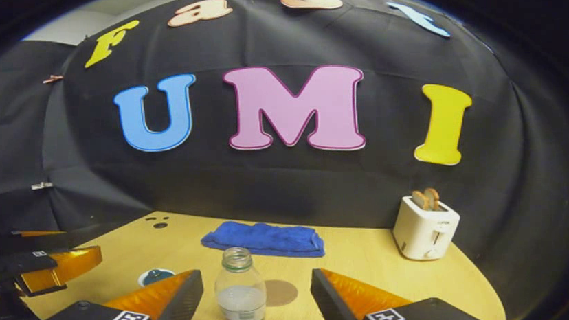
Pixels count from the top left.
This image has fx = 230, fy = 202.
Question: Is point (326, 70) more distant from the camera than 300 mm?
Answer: yes

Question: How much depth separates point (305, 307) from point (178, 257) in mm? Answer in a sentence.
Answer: Relative to point (305, 307), point (178, 257) is further back by 176 mm.

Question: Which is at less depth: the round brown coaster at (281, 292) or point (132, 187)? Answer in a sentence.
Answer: Of the round brown coaster at (281, 292) and point (132, 187), the shallower in depth is the round brown coaster at (281, 292).

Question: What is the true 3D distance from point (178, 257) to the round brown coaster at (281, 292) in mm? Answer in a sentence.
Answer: Taking depth into account, point (178, 257) and the round brown coaster at (281, 292) are 323 mm apart.

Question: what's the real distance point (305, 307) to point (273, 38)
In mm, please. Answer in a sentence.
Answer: The distance from point (305, 307) to point (273, 38) is 781 mm.

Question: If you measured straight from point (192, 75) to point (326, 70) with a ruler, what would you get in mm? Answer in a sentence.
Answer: The vector from point (192, 75) to point (326, 70) has a length of 419 mm.

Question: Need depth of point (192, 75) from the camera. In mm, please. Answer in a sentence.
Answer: The estimated depth of point (192, 75) from the camera is 630 mm.

